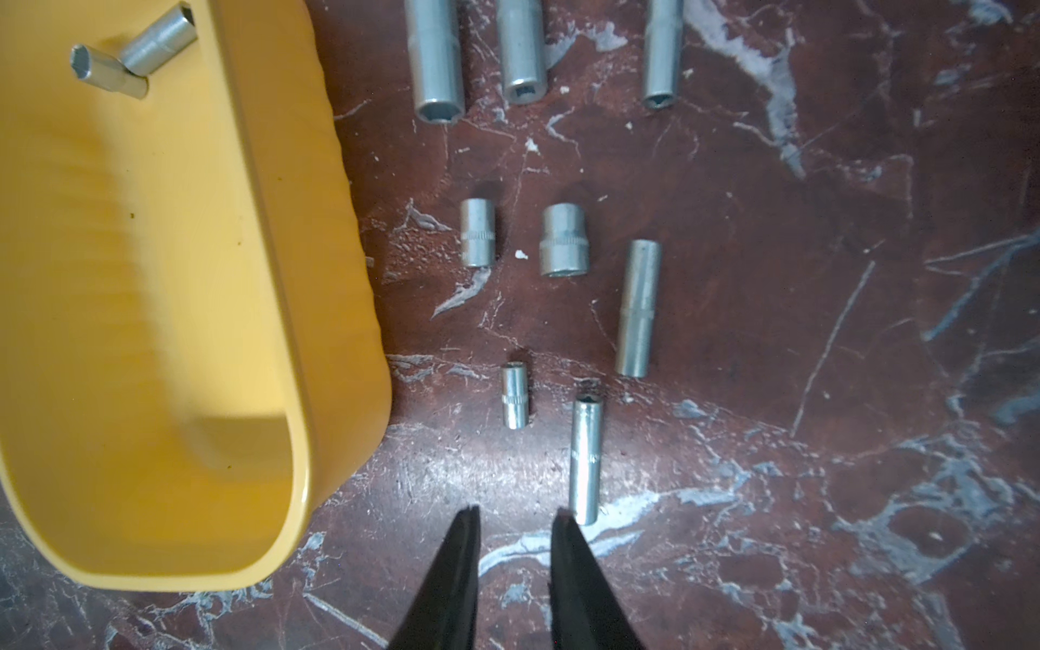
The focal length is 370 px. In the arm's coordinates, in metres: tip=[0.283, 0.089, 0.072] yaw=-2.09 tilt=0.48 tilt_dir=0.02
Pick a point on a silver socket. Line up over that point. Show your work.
Silver socket: pixel (565, 245)
Where the gripper would land: (552, 438)
Gap right in the image ~ 0.008 m
Gap up in the image ~ 0.073 m
Image right, in the arm's axes = (cos(yaw), sin(yaw)) = (cos(-2.09), sin(-2.09)) = (-0.496, -0.868)
Image up, in the arm's axes = (-sin(yaw), cos(yaw)) = (0.868, -0.496)
Move = gap right * image right + gap up * image up = 0.008 * (-0.496, -0.868) + 0.073 * (0.868, -0.496) = (0.059, -0.043) m
Target = tip + move = (0.283, 0.089) + (0.059, -0.043) = (0.342, 0.046) m
Length of the move = sqrt(0.059**2 + (-0.043)**2) = 0.073 m
Lined up before moving (within 0.02 m)? 0.073 >= 0.02, so no
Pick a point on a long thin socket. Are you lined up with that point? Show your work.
Long thin socket: pixel (644, 251)
Where the gripper would land: (552, 438)
Gap right in the image ~ 0.035 m
Gap up in the image ~ 0.071 m
Image right, in the arm's axes = (cos(yaw), sin(yaw)) = (cos(-2.09), sin(-2.09)) = (-0.496, -0.868)
Image up, in the arm's axes = (-sin(yaw), cos(yaw)) = (0.868, -0.496)
Move = gap right * image right + gap up * image up = 0.035 * (-0.496, -0.868) + 0.071 * (0.868, -0.496) = (0.044, -0.066) m
Target = tip + move = (0.283, 0.089) + (0.044, -0.066) = (0.327, 0.023) m
Length of the move = sqrt(0.044**2 + (-0.066)**2) = 0.079 m
Lined up (within 0.02 m)? 0.079 >= 0.02, so no
